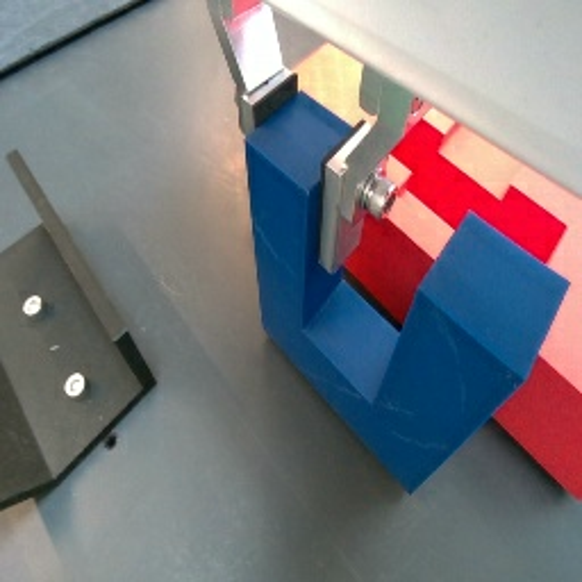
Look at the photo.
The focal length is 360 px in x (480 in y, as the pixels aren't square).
Query: Looking at this photo, what's the depth of the dark table at (137,183)?
Result: 25.6 cm
Query: camera to the spot at pixel (44,269) distance pls
Result: 21.7 cm
Query: Report the depth difference of the spot at pixel (205,80) with respect to the spot at pixel (417,503).
Result: 13.2 cm
Query: What is the depth value of the spot at pixel (292,205)?
Result: 12.5 cm
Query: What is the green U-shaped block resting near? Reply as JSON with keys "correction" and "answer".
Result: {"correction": "The U-shaped block is blue, not green", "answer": "A red object"}
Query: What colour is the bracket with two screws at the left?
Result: Black
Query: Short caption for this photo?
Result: Robot gripper holding a U-shaped block
